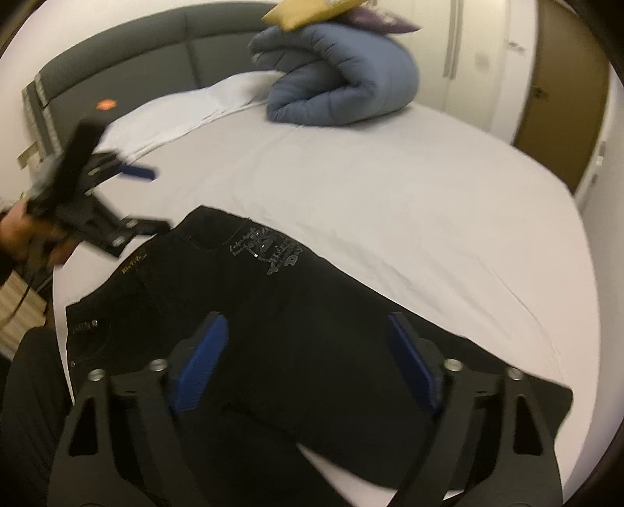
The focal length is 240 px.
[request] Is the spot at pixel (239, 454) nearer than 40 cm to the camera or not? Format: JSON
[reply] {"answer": true}
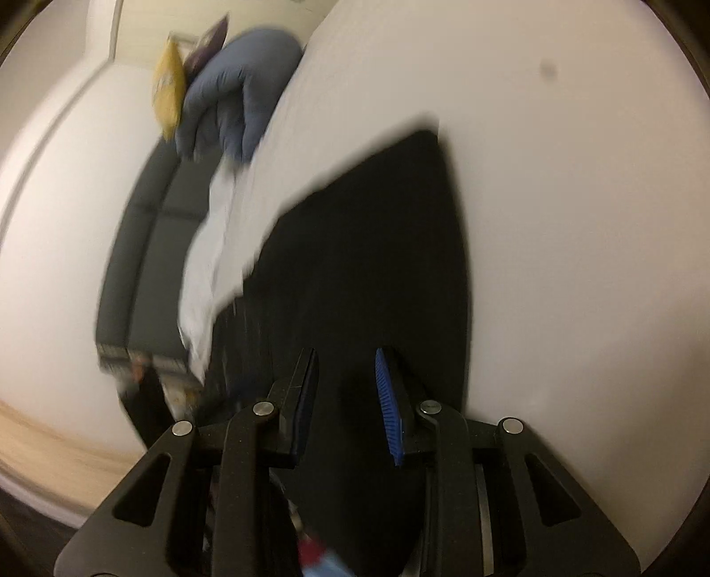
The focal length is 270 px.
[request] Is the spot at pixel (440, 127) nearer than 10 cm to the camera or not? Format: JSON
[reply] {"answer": false}
